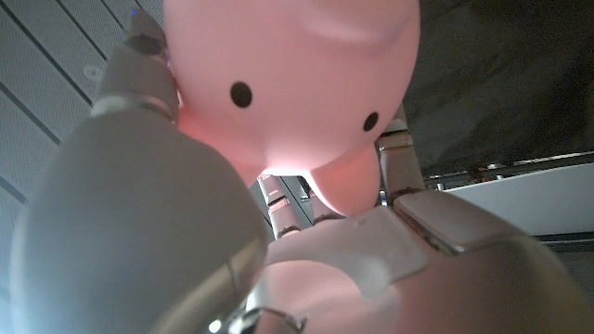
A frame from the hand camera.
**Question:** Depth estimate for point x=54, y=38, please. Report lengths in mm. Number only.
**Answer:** 564

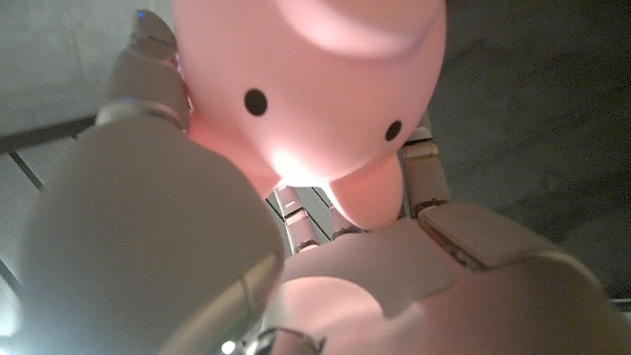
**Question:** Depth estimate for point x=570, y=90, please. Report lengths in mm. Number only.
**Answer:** 387

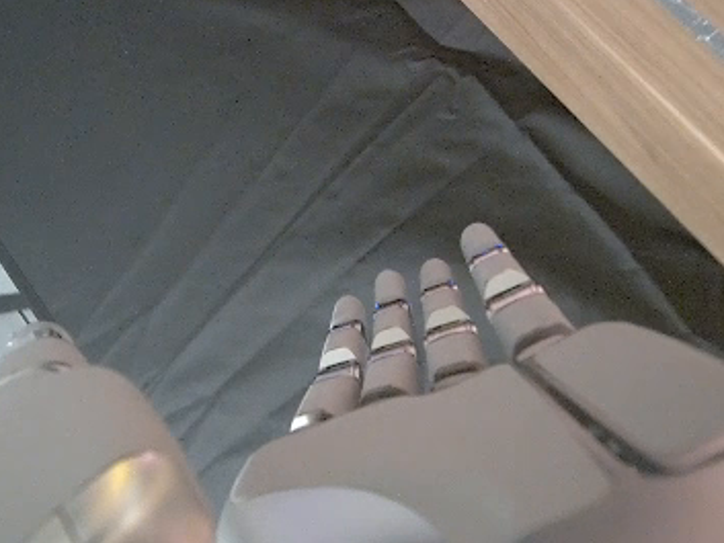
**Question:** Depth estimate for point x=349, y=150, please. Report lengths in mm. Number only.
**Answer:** 628

